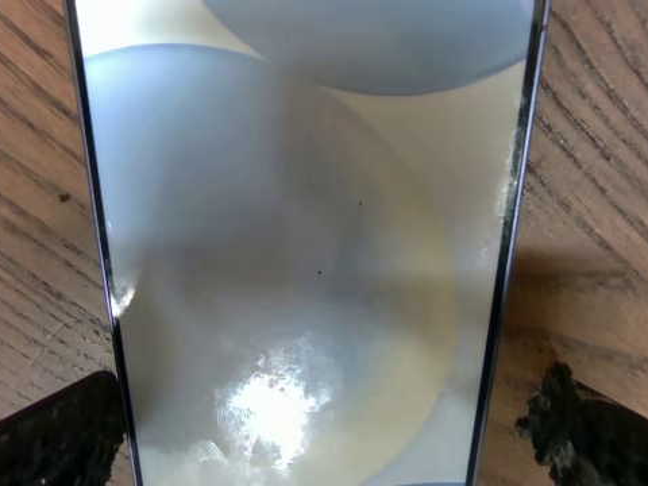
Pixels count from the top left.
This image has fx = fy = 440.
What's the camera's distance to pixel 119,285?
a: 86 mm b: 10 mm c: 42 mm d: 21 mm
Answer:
a
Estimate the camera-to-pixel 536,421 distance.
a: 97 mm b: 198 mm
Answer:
a
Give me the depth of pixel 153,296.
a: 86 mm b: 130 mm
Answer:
a
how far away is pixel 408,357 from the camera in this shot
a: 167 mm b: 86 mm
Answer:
b
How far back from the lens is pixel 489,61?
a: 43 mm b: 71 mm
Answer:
b
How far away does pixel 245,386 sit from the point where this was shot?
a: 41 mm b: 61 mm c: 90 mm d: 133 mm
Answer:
c
